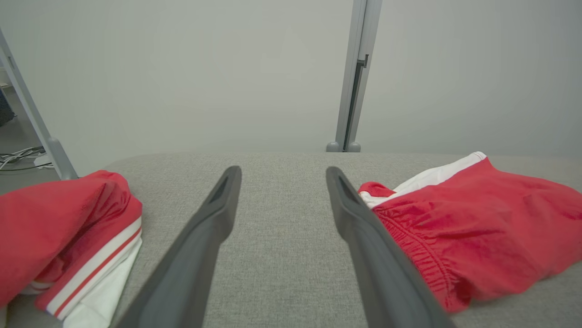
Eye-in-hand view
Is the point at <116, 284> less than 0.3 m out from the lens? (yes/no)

yes

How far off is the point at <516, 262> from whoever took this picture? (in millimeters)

approx. 152 mm

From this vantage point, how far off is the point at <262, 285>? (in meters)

approx. 0.187 m

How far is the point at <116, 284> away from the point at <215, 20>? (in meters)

approx. 0.581 m

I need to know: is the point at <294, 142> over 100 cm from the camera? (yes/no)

no

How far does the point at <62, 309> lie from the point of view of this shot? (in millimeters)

approx. 161 mm

